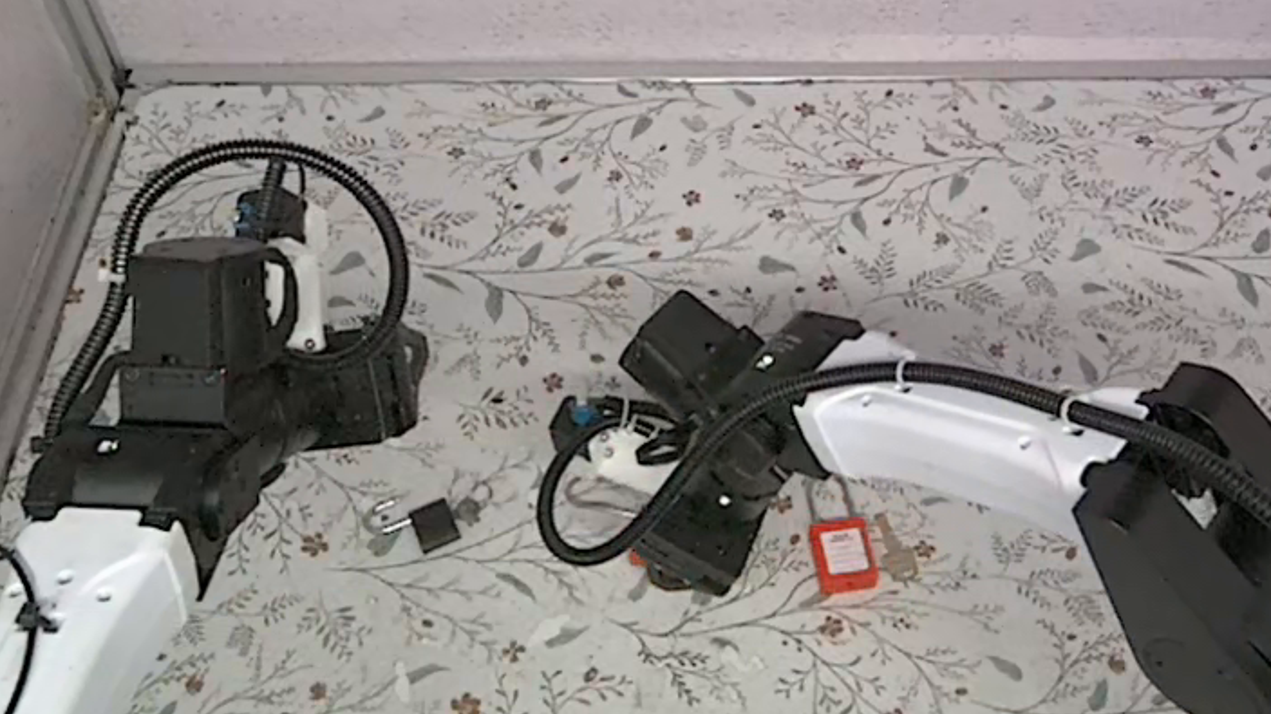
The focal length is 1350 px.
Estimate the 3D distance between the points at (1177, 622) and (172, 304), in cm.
45.5
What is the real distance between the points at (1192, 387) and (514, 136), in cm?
73.9
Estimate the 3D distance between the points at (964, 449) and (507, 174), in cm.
64.0
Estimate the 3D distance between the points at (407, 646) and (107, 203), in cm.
49.3
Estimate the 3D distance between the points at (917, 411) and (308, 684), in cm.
49.0
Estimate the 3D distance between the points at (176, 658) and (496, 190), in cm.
44.1
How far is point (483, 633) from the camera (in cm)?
90.6
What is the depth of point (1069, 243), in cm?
112.0
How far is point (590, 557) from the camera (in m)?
0.74
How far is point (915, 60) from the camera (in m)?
1.27
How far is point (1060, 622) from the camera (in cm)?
91.5
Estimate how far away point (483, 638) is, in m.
0.90
